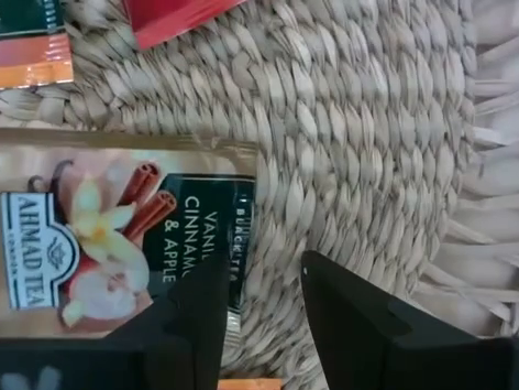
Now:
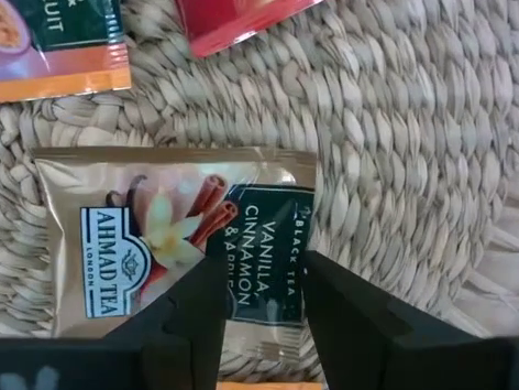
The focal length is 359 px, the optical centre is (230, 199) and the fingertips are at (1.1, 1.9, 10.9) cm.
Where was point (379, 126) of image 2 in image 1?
[333, 118]
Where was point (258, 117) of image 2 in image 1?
[209, 109]
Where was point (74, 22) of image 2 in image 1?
[11, 11]
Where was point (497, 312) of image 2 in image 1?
[454, 304]
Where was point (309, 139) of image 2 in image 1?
[262, 132]
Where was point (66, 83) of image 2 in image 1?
[6, 75]
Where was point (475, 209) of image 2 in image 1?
[430, 202]
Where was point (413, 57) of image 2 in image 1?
[366, 48]
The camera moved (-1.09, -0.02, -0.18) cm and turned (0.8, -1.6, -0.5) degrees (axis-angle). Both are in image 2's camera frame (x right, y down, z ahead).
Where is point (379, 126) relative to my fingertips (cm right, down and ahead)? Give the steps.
In image 1: (333, 118)
Lens distortion: small
Corrected for the turn = (333, 118) rotated by (-0.8, 1.6, 0.5) degrees = (344, 124)
Disparity in x = 344 - 379 = -35 px
Pixels from centre = 344 - 230 = 114 px
Depth = (focal length * move right - pixels from centre * move ahead) / disparity = (359 * (-1.09) - 114 * (-0.18)) / (-35) = (-391.31 - (-20.52)) / (-35) = -370.79 / (-35) = 10.6 cm
Right of the camera = (x - centre x) * depth / focal length = (379 - 230) * 10.6 / 359 = 4.4 cm
Down from the camera = (y - centre y) * depth / focal length = (126 - 199) * 10.6 / 359 = -2.2 cm
Offset = (right, down, depth) - fingertips = (4.4, -2.2, 10.6) - (1.1, 1.9, 10.9) = (3.3, -4.1, -0.3) cm
Between the fingers? no
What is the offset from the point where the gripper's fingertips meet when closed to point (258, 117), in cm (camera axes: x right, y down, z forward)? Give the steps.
In image 1: (209, 109)
Lens distortion: small
Corrected for the turn = (209, 109) rotated by (-0.8, 1.6, 0.5) degrees = (220, 114)
Disparity in x = 220 - 258 = -38 px
Pixels from centre = 220 - 230 = -10 px
Depth = (focal length * move right - pixels from centre * move ahead) / disparity = (359 * (-1.09) - (-10) * (-0.18)) / (-38) = (-391.31 - 1.8) / (-38) = -393.11 / (-38) = 10.3 cm
Right of the camera = (x - centre x) * depth / focal length = (258 - 230) * 10.3 / 359 = 0.8 cm
Down from the camera = (y - centre y) * depth / focal length = (117 - 199) * 10.3 / 359 = -2.4 cm
Offset = (right, down, depth) - fingertips = (0.8, -2.4, 10.3) - (1.1, 1.9, 10.9) = (-0.3, -4.3, -0.6) cm
Between the fingers? no
